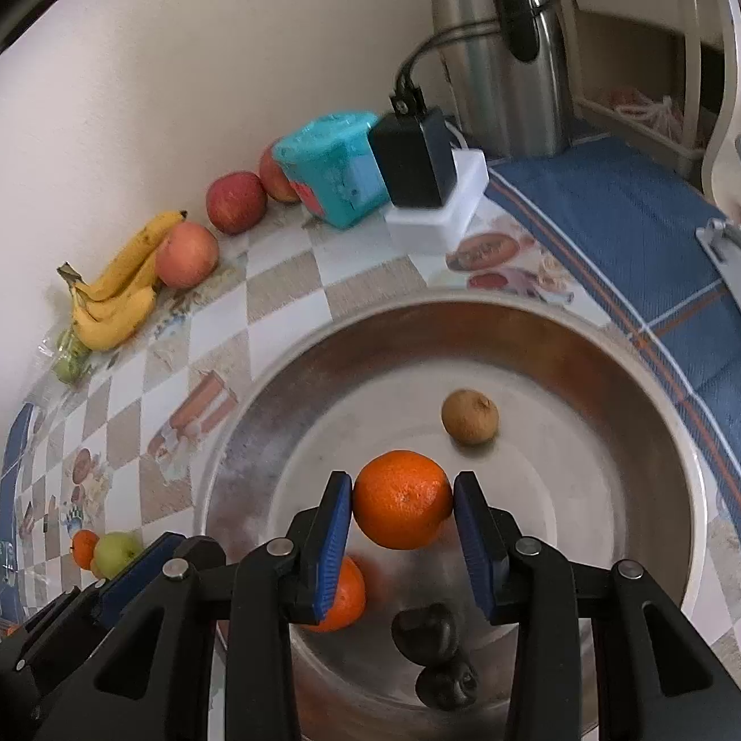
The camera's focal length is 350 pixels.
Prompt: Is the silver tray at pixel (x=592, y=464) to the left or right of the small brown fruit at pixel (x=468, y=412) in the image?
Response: right

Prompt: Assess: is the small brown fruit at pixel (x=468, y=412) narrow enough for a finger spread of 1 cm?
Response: No

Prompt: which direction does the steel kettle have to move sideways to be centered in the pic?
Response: left

